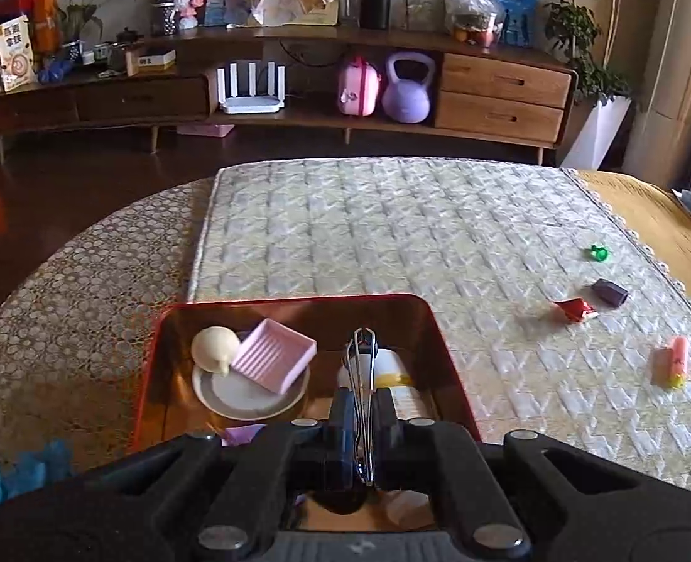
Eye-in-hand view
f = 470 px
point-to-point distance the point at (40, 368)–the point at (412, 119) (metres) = 1.542
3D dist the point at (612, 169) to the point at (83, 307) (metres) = 2.088
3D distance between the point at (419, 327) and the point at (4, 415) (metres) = 0.328
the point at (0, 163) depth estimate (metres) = 1.716
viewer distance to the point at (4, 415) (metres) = 0.285
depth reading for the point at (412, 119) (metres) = 1.632
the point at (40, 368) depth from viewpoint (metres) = 0.326
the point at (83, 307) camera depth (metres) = 0.387
